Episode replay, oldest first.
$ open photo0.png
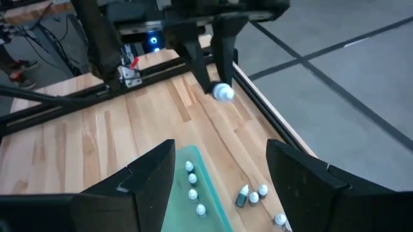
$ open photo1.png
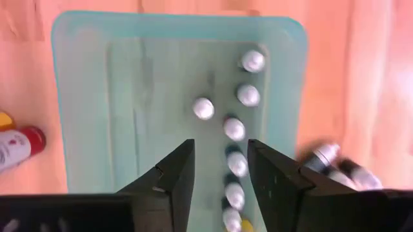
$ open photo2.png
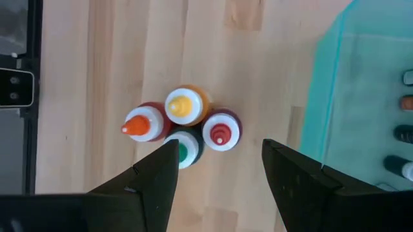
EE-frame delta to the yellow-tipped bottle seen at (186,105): 2.4 centimeters to the left, then 0.9 centimeters up, then 4.7 centimeters forward.
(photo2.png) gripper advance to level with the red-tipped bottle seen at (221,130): 4.1 centimeters.
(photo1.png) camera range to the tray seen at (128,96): 22.4 centimeters.
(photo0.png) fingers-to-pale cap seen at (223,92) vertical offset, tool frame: 0.6 centimeters up.
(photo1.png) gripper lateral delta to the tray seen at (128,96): 9.3 centimeters to the left.
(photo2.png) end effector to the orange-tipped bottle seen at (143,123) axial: 4.6 centimeters.
